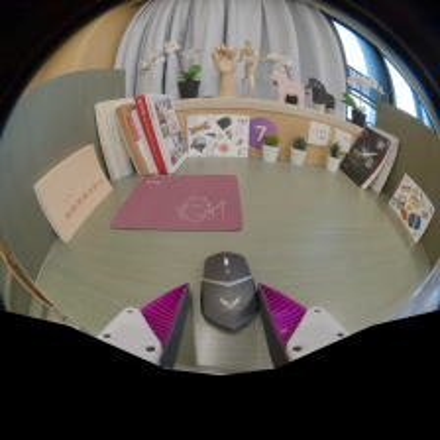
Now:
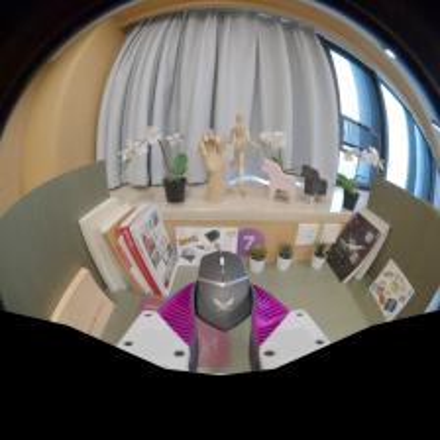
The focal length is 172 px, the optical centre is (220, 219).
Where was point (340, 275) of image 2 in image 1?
[358, 182]
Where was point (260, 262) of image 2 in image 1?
[273, 148]
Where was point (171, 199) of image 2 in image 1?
[185, 95]
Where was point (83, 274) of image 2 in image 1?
[86, 148]
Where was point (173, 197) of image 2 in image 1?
[187, 93]
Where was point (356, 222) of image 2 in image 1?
[366, 135]
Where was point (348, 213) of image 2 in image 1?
[358, 128]
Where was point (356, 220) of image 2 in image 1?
[366, 133]
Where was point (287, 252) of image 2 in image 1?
[301, 143]
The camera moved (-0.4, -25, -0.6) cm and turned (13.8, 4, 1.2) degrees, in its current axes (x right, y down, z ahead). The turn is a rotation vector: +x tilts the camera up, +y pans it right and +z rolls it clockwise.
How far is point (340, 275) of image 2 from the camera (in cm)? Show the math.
In image 1: (358, 182)
Lens distortion: too large to triangulate
Estimated depth ≈ 51.6 cm
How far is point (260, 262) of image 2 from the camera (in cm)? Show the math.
In image 1: (273, 148)
Lens distortion: too large to triangulate
Estimated depth ≈ 56.6 cm
